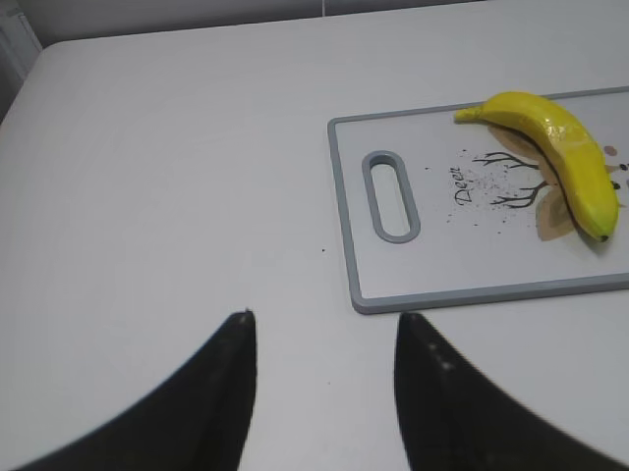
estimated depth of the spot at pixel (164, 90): 56.6cm
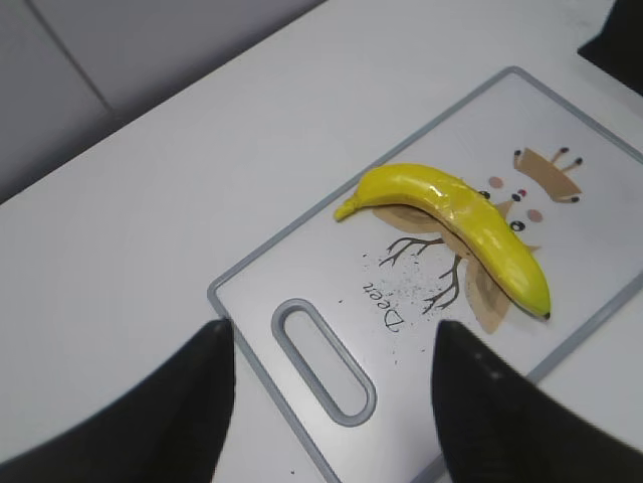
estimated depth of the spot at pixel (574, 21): 49.8cm
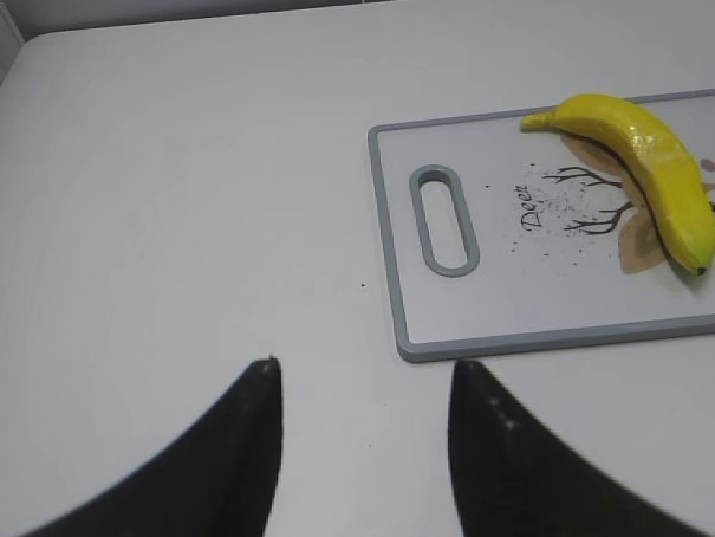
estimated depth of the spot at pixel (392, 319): 39.2cm
